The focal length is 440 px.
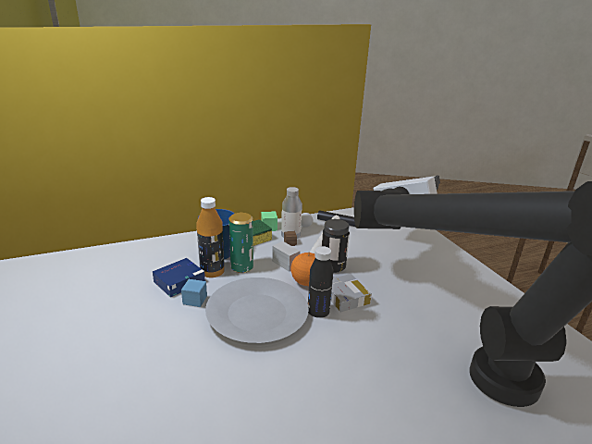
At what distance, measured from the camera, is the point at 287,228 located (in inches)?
44.92

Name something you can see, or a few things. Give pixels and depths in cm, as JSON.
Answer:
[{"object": "bottle", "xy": [291, 212], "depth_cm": 111.6}, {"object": "block", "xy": [194, 292], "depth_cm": 87.5}, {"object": "plate", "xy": [256, 310], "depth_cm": 88.5}, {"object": "box", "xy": [349, 293], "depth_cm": 91.2}]

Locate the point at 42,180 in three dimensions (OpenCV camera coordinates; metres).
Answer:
(-0.732, -0.119, 1.225)

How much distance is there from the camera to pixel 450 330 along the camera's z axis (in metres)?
0.865

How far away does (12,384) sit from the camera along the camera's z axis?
69.4 cm

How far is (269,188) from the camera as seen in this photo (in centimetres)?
151.9

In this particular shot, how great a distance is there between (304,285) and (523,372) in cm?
43.0

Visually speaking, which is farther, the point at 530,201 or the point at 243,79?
the point at 243,79

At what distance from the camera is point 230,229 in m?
0.962

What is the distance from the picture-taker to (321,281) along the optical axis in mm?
839

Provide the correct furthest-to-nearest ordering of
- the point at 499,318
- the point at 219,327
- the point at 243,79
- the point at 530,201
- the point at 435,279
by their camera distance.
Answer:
the point at 243,79 > the point at 435,279 > the point at 219,327 > the point at 499,318 > the point at 530,201

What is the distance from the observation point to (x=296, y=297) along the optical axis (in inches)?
35.92

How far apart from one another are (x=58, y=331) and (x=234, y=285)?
0.350m

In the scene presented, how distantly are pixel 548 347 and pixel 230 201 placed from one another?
3.415 ft

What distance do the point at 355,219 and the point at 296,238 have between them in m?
0.203

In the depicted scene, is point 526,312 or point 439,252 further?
point 439,252

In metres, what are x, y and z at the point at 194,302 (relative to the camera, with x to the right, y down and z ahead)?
(-0.208, 0.166, 0.887)

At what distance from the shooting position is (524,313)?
64.4 centimetres
